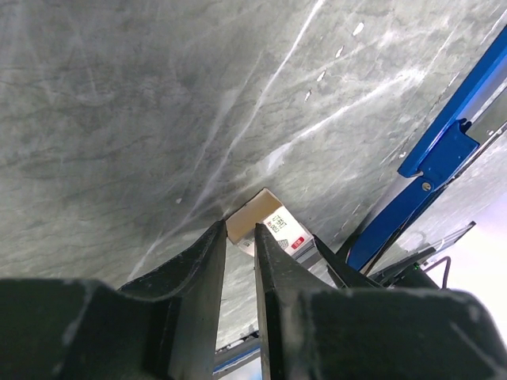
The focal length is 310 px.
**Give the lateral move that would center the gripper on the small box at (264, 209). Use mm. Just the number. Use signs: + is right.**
12

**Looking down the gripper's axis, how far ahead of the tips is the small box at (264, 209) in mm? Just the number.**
8

